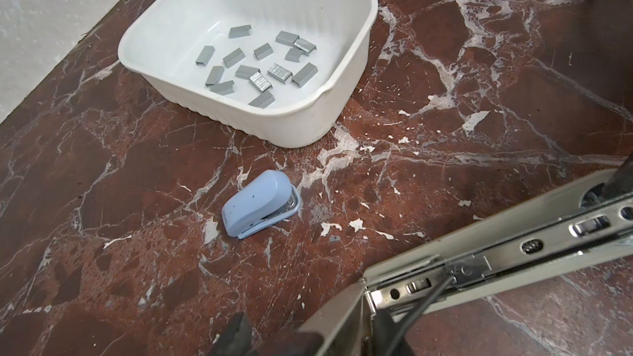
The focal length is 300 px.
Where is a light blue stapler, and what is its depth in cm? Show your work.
Location: (265, 201)
Edge pixels: (223, 221), (293, 186)
Size in pixels = √((293 - 223)² + (221 - 186)²) = 78 px
Physical size ≈ 5.9 cm
Distance from the camera = focal length × physical size / size in pixels = 300 × 5.9 / 78 = 22.7 cm
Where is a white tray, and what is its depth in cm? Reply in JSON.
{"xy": [321, 6], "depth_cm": 30.9}
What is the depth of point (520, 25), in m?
0.294
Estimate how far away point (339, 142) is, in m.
0.271
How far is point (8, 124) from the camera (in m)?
0.388
